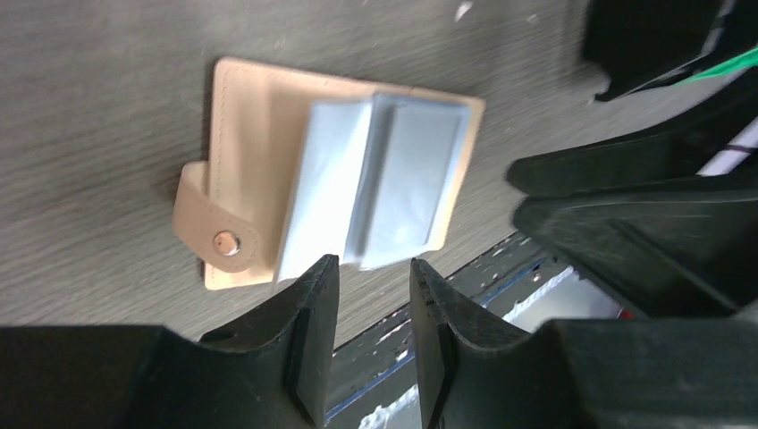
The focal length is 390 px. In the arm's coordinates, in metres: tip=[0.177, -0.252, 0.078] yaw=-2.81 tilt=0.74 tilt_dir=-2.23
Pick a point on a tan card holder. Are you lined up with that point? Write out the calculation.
Tan card holder: pixel (235, 188)
Going straight down, the gripper lands at: (311, 216)
Error right in the image ~ -0.029 m
Error up in the image ~ 0.017 m
Image right, in the arm's axes = (cos(yaw), sin(yaw)) = (cos(-2.81), sin(-2.81)) = (-0.946, -0.326)
Image up, in the arm's axes = (-sin(yaw), cos(yaw)) = (0.326, -0.946)
Move = error right * image right + error up * image up = -0.029 * (-0.946, -0.326) + 0.017 * (0.326, -0.946) = (0.033, -0.007) m
New position = tip + move = (0.177, -0.252) + (0.033, -0.007) = (0.210, -0.259) m
Distance to move = sqrt(0.033**2 + (-0.007)**2) = 0.034 m
Lined up (within 0.02 m)? 0.034 >= 0.02, so no
